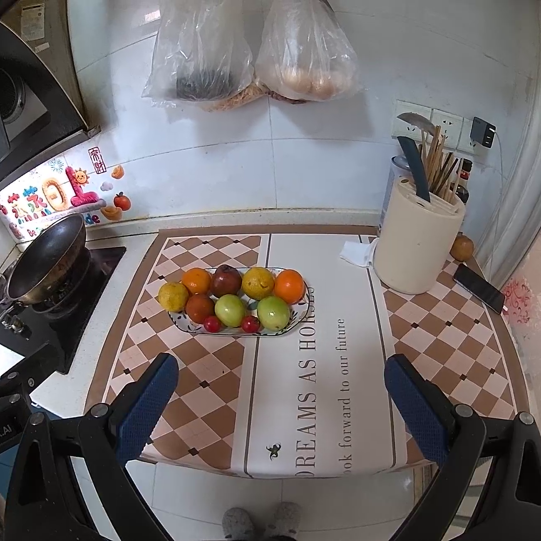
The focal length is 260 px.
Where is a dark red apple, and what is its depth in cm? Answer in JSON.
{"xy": [225, 280], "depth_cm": 46.5}
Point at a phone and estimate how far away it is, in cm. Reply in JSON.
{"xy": [479, 287], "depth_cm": 48.3}
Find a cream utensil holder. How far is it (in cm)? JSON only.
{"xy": [417, 246], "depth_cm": 41.0}
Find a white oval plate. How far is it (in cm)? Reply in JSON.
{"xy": [182, 322], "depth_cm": 46.2}
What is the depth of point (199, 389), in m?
0.394
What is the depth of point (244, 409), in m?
0.370
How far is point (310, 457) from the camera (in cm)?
31.4
